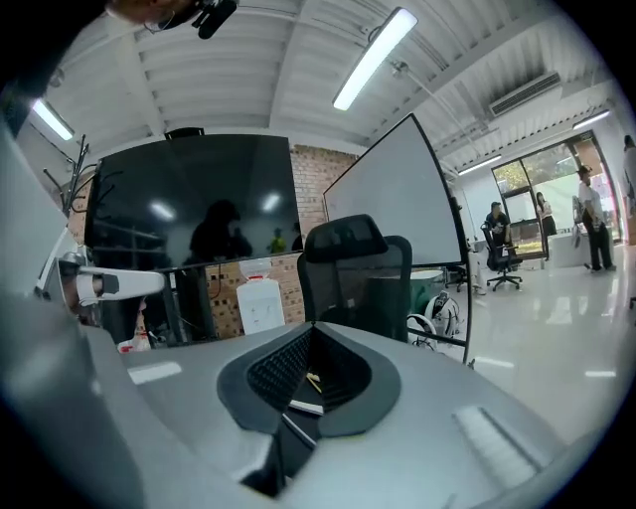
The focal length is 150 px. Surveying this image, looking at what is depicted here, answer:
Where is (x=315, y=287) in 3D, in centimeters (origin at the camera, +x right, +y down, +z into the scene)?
(-0.3, 16.3, 64.3)

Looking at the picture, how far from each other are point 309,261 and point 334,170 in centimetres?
153.0

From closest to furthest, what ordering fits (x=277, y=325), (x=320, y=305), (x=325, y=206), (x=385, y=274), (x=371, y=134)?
(x=385, y=274), (x=320, y=305), (x=277, y=325), (x=325, y=206), (x=371, y=134)

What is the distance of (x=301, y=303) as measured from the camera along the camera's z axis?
142.5 centimetres

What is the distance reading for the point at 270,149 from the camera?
0.691 m

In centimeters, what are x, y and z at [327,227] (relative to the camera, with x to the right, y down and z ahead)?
(4.7, -9.8, 62.0)

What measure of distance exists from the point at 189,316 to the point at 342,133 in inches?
107.32

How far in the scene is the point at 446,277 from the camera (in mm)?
2330

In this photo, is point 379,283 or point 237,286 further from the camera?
point 237,286

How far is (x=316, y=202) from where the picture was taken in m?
1.602

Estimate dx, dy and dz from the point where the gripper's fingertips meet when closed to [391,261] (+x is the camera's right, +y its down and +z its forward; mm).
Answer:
(282, -11, 409)

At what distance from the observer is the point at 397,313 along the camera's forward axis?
469 mm

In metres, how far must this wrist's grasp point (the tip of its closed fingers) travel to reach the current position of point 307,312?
0.576

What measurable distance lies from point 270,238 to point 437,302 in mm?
1423

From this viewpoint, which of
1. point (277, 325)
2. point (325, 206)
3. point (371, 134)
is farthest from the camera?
point (371, 134)

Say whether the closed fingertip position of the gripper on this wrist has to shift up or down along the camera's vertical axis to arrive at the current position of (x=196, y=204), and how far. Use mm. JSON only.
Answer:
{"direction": "up", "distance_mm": 254}

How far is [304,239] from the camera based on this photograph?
1.503m

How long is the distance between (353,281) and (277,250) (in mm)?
358

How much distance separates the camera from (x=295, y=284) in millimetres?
1428

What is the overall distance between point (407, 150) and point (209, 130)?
204.9 centimetres

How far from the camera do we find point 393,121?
64.50 inches

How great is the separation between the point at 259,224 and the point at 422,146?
2.997 ft

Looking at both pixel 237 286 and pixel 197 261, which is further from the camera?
pixel 237 286

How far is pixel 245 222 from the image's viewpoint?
0.619m

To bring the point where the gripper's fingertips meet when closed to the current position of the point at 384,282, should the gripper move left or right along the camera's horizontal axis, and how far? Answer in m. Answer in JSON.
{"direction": "right", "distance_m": 0.256}

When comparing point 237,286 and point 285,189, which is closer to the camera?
point 285,189

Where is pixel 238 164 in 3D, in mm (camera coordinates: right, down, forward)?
(-372, -415, 619)
